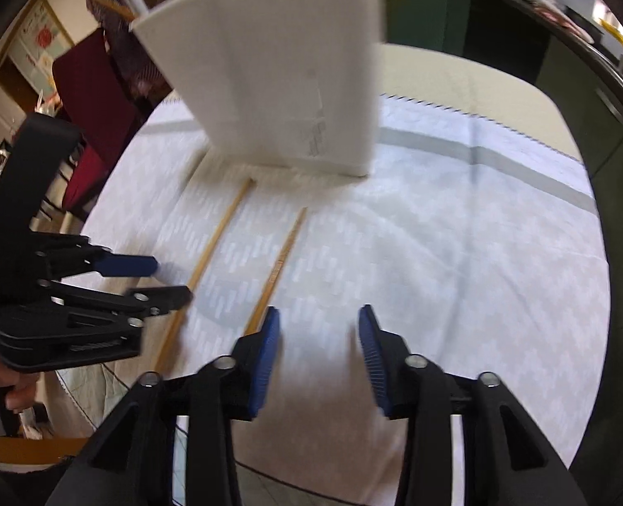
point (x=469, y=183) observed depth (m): 0.173
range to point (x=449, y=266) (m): 0.155
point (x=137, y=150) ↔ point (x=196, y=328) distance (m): 0.281
